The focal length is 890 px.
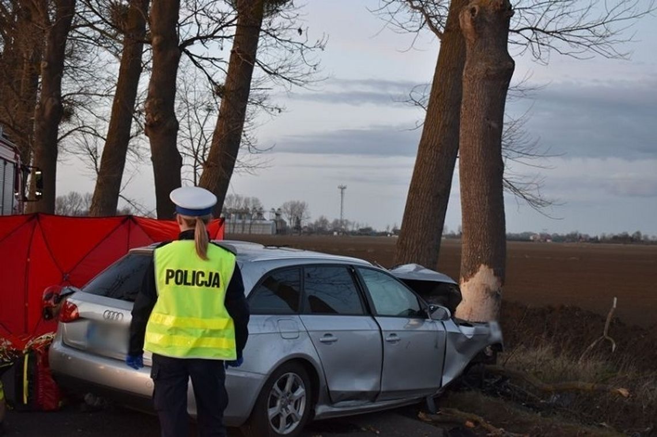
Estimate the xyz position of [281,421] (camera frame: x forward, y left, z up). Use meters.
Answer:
(6.60, 0.35, -1.51)

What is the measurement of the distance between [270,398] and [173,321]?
174cm

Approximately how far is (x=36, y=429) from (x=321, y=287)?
2.49 m

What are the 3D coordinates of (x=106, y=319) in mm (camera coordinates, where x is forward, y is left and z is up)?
(6496, 1626, -742)

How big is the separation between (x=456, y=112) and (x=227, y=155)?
4407 mm

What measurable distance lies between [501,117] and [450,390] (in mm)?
3569

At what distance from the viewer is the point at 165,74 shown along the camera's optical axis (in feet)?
46.4

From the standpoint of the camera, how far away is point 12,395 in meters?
7.80

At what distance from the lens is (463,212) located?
10.7m

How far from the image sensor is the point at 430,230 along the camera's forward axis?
13984mm

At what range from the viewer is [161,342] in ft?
16.4

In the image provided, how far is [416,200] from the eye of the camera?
1403 cm

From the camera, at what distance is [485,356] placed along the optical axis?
9164 millimetres

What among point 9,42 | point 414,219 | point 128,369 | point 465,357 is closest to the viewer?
point 128,369

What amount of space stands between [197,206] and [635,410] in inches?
224

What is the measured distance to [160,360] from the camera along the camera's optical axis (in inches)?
197

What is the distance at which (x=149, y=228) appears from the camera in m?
10.9

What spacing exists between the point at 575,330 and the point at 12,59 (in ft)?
54.1

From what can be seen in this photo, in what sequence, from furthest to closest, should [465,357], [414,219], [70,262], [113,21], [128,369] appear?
[113,21]
[414,219]
[70,262]
[465,357]
[128,369]

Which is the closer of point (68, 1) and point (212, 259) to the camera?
point (212, 259)

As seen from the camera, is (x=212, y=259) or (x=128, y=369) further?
(x=128, y=369)

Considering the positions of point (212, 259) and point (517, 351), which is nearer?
point (212, 259)

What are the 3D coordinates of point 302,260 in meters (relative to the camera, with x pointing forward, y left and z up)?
(7.19, 0.21, -0.34)
